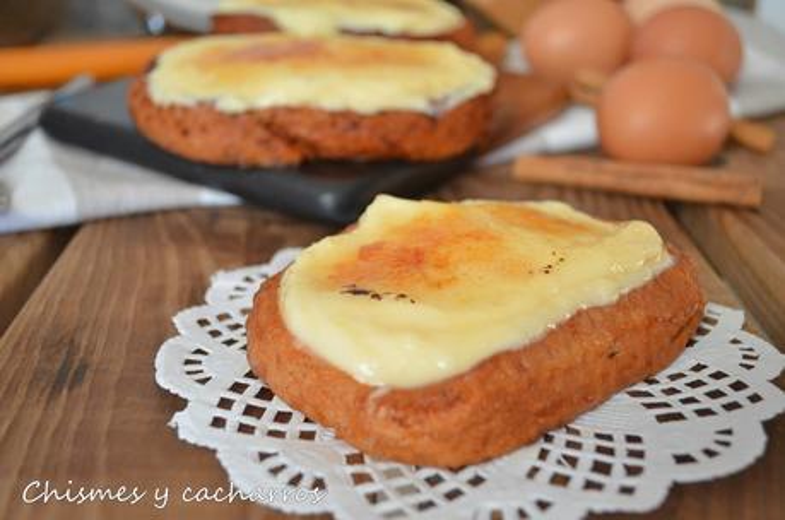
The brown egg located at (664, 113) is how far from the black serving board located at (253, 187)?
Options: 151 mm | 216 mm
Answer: 151 mm
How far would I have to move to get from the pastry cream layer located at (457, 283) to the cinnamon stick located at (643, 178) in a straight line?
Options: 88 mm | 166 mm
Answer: 166 mm
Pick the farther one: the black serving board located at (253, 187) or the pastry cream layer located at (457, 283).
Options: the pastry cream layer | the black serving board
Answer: the black serving board
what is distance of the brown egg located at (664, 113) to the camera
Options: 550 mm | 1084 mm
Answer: 550 mm
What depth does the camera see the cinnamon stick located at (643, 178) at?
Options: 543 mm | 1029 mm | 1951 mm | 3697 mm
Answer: 543 mm
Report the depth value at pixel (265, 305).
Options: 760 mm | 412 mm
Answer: 412 mm
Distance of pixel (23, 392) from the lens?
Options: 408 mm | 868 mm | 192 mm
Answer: 408 mm
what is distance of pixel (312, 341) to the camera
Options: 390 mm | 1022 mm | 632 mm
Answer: 390 mm
